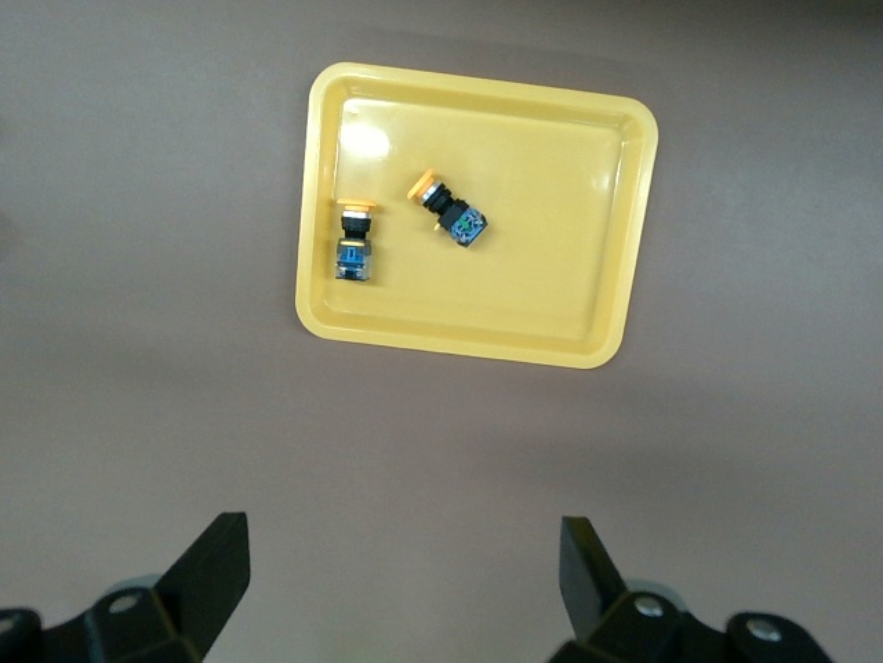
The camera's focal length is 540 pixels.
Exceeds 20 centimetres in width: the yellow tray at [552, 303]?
Yes.
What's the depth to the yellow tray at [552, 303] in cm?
56.5
